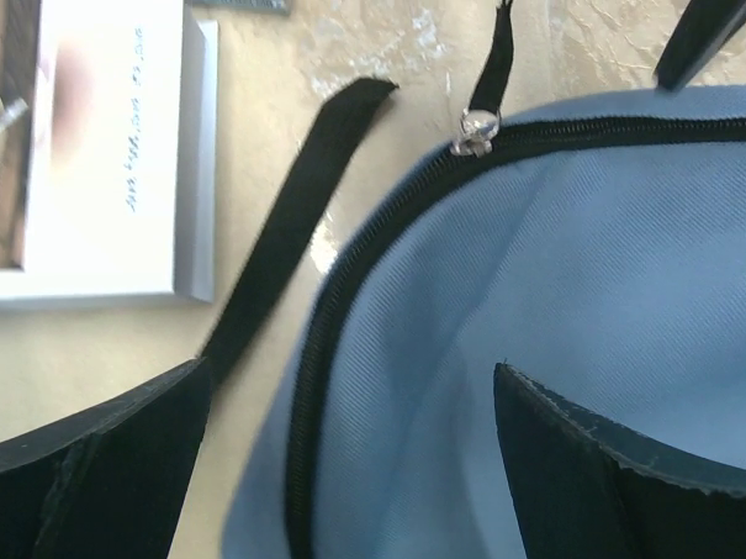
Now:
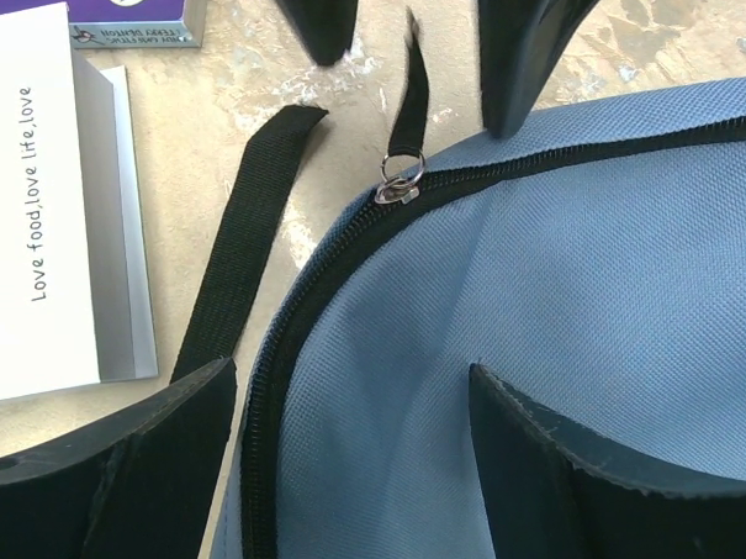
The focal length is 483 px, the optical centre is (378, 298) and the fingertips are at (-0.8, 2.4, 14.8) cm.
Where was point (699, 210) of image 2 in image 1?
[734, 199]
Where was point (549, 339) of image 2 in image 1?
[577, 302]
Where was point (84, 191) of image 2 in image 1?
[180, 119]
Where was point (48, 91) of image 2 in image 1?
[158, 33]
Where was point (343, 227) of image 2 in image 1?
[418, 175]
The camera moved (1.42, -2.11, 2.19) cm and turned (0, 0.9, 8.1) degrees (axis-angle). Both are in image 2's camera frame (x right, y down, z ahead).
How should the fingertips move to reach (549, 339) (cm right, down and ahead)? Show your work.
Match in image 1: (577, 302)
Lens distortion: small
Corrected for the turn = (577, 302) rotated by (0, -0.9, -8.1) degrees = (567, 275)
Disparity in y = 275 − 339 = -64 px
Pixels from centre = 275 − 298 = -23 px
Depth = (focal length × move down − pixels from centre × move ahead) ÷ disparity = (483 × (-2.11) − (-23) × 2.19) ÷ (-64) = (-1019.13 − (-50.37)) ÷ (-64) = -968.76 ÷ (-64) = 15.1 cm
Right of the camera = (x − centre x) × depth ÷ focal length = (549 − 378) × 15.1 ÷ 483 = 5.3 cm
Down from the camera = (y − centre y) × depth ÷ focal length = (339 − 298) × 15.1 ÷ 483 = 1.3 cm
Offset = (right, down, depth) − fingertips = (5.3, 1.3, 15.1) − (-0.8, 2.4, 14.8) = (6.1, -1.1, 0.3) cm
Between the fingers? no
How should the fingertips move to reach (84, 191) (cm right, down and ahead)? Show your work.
Match in image 1: (180, 119)
Lens distortion: small
Corrected for the turn = (180, 119) rotated by (0, -0.9, -8.1) degrees = (148, 148)
Disparity in x = 148 − 84 = 64 px
Pixels from centre = 148 − 378 = -230 px
Depth = (focal length × move right − pixels from centre × move ahead) ÷ disparity = (483 × 1.42 − (-230) × 2.19) ÷ 64 = (685.86 − (-503.7)) ÷ 64 = 1189.56 ÷ 64 = 18.6 cm
Right of the camera ≈ -11.5 cm
Down from the camera ≈ -4.2 cm
Offset = (right, down, depth) − fingertips = (-11.5, -4.2, 18.6) − (-0.8, 2.4, 14.8) = (-10.7, -6.6, 3.8) cm
Between the fingers? no
